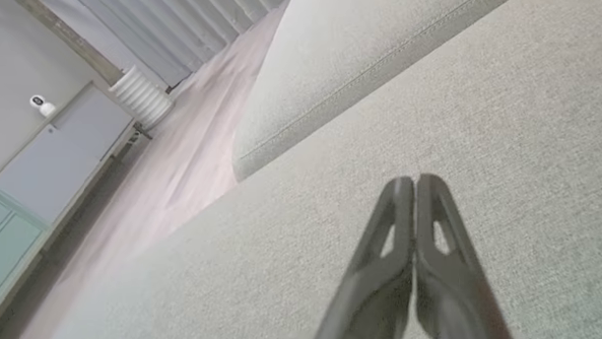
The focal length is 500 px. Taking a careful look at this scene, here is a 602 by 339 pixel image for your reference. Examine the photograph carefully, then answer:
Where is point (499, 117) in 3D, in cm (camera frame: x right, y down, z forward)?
(11.6, -3.1, 27.8)

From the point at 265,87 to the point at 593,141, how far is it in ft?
2.12

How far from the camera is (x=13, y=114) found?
325.9 centimetres

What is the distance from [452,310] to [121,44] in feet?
15.03

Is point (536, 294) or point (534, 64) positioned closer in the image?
point (536, 294)

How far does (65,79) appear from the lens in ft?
11.99

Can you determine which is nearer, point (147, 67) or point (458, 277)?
point (458, 277)

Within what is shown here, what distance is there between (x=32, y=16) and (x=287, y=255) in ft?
12.86

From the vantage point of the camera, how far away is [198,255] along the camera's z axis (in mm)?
480

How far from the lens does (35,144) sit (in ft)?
9.21

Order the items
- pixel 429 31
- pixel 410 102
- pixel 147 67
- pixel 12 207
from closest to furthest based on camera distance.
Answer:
pixel 410 102 → pixel 429 31 → pixel 12 207 → pixel 147 67

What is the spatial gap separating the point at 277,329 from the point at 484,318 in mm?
255

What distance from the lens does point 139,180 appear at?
283.9 centimetres

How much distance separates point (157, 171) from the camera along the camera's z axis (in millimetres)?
2716

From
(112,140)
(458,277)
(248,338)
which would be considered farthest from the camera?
(112,140)

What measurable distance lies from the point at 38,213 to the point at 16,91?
1.07 m

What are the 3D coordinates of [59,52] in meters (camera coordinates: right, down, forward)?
(-1.589, -0.793, 3.714)

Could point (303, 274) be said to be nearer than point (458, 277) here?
No

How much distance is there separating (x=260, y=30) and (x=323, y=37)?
302.2 centimetres

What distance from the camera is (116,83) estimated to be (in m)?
3.69

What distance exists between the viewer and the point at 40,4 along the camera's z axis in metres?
3.56

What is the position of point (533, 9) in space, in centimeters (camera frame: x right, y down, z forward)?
(17.5, -12.2, 35.0)

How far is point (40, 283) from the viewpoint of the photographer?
2755mm
